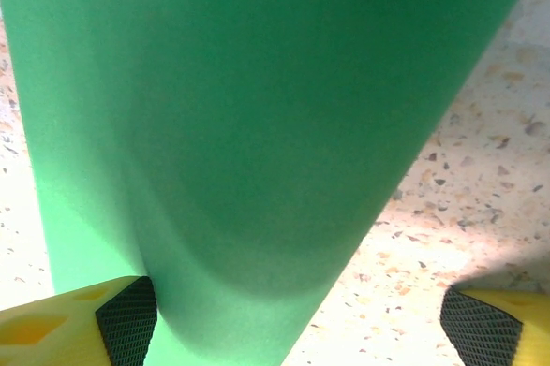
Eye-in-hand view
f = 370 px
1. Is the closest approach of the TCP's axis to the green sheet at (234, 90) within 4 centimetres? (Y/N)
N
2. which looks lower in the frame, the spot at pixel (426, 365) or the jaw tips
the spot at pixel (426, 365)
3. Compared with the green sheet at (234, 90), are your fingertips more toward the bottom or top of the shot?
bottom
